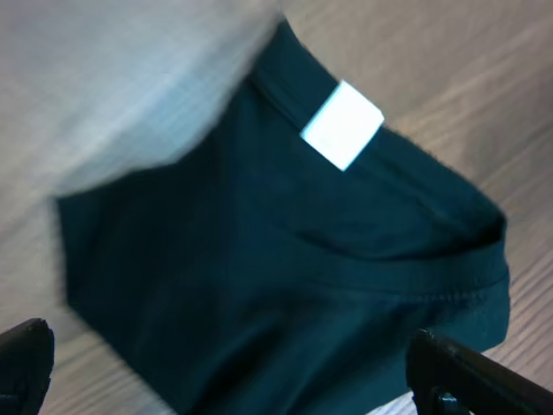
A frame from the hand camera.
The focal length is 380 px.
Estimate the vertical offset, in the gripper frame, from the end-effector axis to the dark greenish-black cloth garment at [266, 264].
down: 78mm
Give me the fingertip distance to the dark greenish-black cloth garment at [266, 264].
169mm
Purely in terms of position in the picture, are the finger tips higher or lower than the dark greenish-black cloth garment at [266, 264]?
lower
